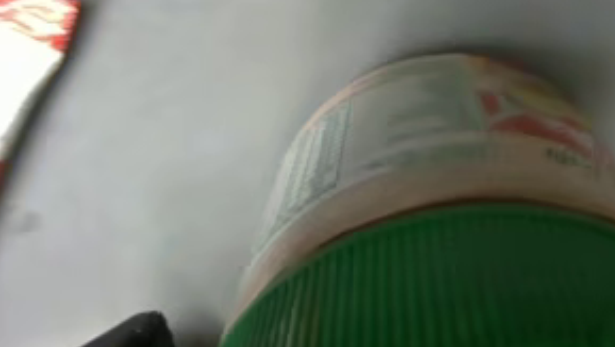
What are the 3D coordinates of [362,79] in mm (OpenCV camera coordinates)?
(11, -18, 132)

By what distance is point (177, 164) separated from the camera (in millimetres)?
148

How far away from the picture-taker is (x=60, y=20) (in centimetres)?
13.3

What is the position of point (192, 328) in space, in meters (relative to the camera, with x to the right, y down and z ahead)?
(-0.024, 0.034, 0.165)

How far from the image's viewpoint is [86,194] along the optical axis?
154 millimetres

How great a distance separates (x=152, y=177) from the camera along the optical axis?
0.150 m

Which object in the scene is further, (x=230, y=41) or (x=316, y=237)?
(x=230, y=41)

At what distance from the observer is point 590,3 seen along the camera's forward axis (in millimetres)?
122

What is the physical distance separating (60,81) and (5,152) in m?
0.016

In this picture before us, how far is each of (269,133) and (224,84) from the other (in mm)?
13

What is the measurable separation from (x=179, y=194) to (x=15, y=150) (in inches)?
1.27

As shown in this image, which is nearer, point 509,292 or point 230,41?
point 509,292

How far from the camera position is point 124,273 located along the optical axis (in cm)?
16.1

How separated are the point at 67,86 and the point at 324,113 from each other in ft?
0.165

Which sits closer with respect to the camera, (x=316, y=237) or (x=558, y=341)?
(x=558, y=341)

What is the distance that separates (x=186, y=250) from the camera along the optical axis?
15.6cm

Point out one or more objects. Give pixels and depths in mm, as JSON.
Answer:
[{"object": "jar", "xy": [411, 147], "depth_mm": 91}]

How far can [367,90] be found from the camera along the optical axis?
0.123m
